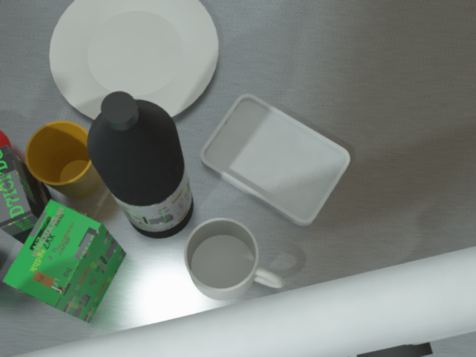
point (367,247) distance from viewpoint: 32.7 inches
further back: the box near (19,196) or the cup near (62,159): The cup
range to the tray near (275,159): 34.0 inches
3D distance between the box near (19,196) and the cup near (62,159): 6.6 inches
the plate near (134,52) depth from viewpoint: 35.9 inches
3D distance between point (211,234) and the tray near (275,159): 5.3 inches
